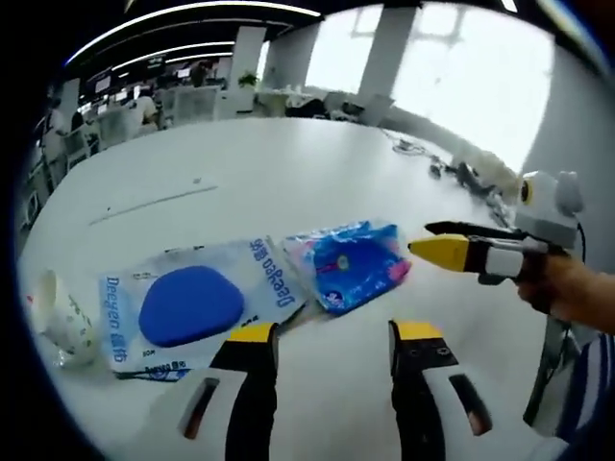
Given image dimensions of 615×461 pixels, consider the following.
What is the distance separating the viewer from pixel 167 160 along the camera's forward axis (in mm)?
352

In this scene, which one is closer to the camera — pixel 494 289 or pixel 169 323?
pixel 169 323

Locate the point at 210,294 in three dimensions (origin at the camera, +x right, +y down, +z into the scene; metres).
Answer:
(-0.106, 0.052, 0.158)

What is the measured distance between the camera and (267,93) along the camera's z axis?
2.487 m

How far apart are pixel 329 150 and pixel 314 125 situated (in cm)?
34.3

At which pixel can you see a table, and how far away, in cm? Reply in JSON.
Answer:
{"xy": [287, 163], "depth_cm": 41.7}

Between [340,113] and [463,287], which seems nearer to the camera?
[463,287]

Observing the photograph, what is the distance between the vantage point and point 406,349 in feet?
0.269

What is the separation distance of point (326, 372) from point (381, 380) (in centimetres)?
5.0

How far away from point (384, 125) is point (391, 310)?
2.447m

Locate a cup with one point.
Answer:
(59, 322)

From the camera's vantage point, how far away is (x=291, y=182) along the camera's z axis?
35.6 cm

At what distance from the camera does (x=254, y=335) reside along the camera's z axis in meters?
0.092

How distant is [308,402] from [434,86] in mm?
2593

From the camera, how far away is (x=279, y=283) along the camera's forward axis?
0.593ft

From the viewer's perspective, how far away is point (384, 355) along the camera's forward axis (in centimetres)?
16.3

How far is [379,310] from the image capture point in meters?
0.201

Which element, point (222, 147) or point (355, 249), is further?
point (222, 147)

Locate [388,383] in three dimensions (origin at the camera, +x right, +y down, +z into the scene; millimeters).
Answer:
(55, 131, 141)
